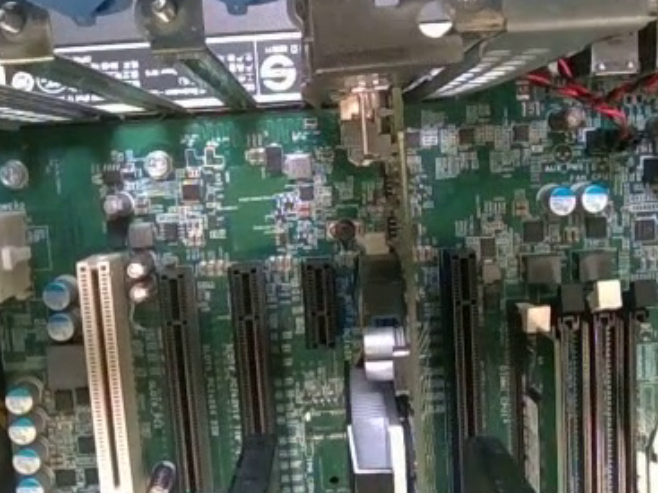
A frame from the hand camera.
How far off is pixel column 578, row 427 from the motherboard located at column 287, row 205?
11.0 cm
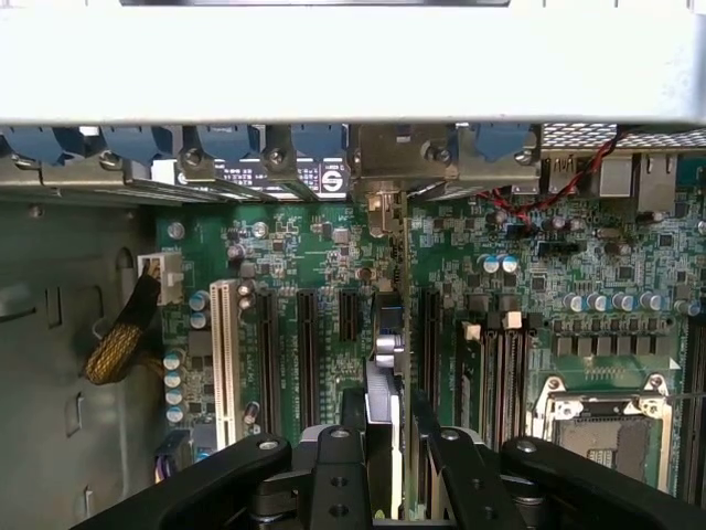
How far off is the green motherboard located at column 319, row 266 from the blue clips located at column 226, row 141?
12.8 cm
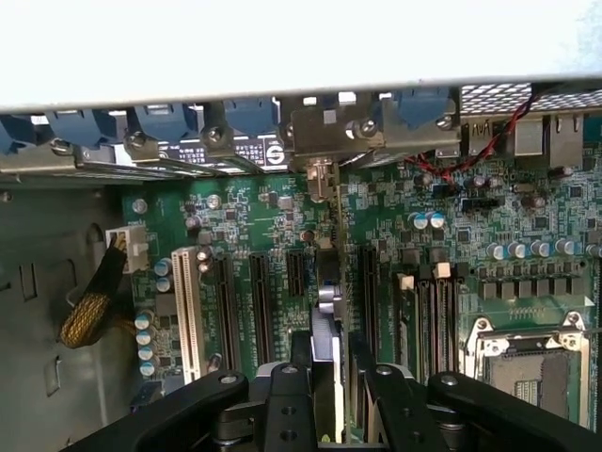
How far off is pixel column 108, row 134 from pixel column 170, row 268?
12.9 cm
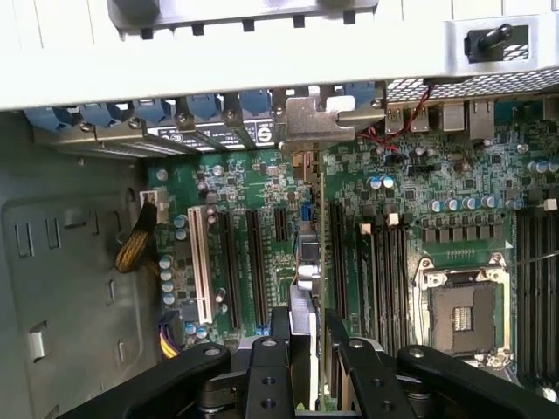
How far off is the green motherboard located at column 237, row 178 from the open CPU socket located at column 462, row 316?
20.4 cm
